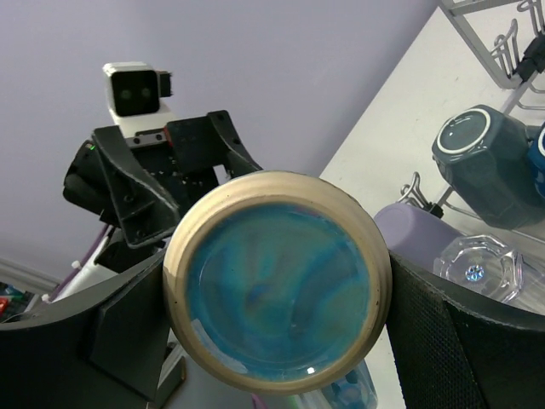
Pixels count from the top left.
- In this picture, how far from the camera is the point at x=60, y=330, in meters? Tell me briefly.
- The point at x=60, y=330 has a depth from the camera of 0.066 m.
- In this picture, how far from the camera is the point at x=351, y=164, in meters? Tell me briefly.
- The point at x=351, y=164 has a depth from the camera of 0.703 m.
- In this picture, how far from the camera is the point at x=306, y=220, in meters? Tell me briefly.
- The point at x=306, y=220 has a depth from the camera of 0.106 m.
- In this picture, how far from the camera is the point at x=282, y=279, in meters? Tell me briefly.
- The point at x=282, y=279 has a depth from the camera of 0.108 m.
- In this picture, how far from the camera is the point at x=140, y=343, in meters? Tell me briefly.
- The point at x=140, y=343 has a depth from the camera of 0.102 m.
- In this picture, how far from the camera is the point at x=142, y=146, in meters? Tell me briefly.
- The point at x=142, y=146 has a depth from the camera of 0.283 m.
